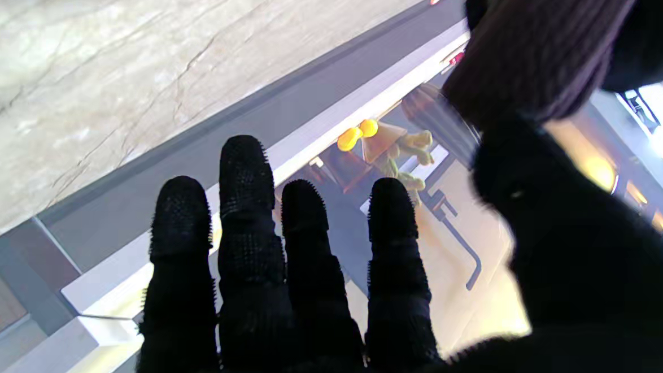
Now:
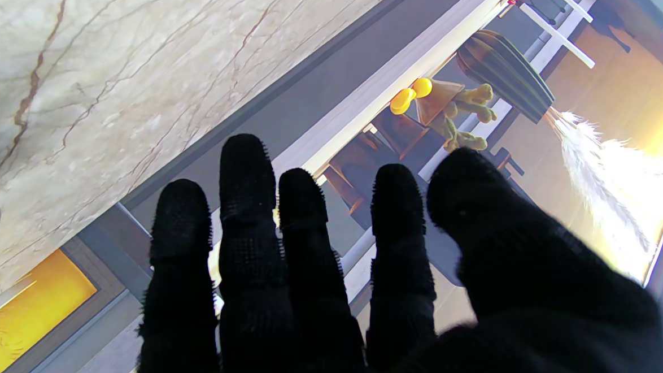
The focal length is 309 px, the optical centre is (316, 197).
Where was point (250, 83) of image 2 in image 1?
[197, 106]
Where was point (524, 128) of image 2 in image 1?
[459, 174]
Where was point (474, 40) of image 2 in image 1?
[418, 91]
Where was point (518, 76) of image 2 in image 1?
[455, 127]
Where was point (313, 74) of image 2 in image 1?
[265, 105]
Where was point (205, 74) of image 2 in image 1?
[144, 91]
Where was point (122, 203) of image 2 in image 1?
[38, 217]
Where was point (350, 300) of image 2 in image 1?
hidden
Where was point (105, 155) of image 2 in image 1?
[19, 163]
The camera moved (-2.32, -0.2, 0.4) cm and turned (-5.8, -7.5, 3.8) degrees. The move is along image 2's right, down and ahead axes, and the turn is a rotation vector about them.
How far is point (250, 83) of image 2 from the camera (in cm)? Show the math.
Match in image 1: (197, 106)
Lens distortion: small
Corrected for the turn = (197, 106) rotated by (5.8, 7.5, -3.8) degrees = (232, 82)
Parallax in x = 232 − 250 = -18 px
Pixels from centre = 232 − 316 = -84 px
Depth = (focal length × move right − pixels from centre × move ahead) / parallax = (309 × (-2.32) − (-84) × 0.4) / (-18) = (-716.88 − (-33.6)) / (-18) = -683.28 / (-18) = 38.0 cm
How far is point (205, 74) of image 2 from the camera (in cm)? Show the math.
Match in image 1: (144, 91)
Lens distortion: small
Corrected for the turn = (144, 91) rotated by (5.8, 7.5, -3.8) degrees = (181, 73)
Parallax in x = 181 − 205 = -24 px
Pixels from centre = 181 − 316 = -135 px
Depth = (focal length × move right − pixels from centre × move ahead) / parallax = (309 × (-2.32) − (-135) × 0.4) / (-24) = (-716.88 − (-54)) / (-24) = -662.88 / (-24) = 27.6 cm
